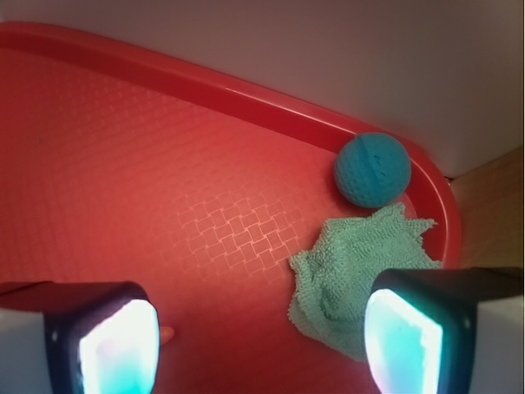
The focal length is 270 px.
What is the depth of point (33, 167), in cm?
16.2
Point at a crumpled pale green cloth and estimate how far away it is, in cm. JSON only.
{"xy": [357, 276], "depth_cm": 13.0}
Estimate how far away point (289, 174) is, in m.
0.167
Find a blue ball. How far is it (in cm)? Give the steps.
Position in the image: (372, 169)
Edges: (335, 171), (411, 171)
Apparent size = 411 − 335 = 76 px
Actual size ≈ 3.7 cm
Distance = focal length × actual size / apparent size = 270 × 3.7 / 76 = 13.1 cm
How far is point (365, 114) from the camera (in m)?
0.159
